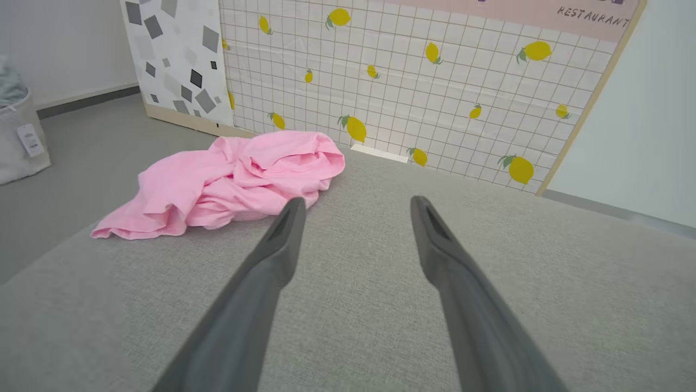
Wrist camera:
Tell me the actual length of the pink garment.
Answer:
approximately 27.0 cm
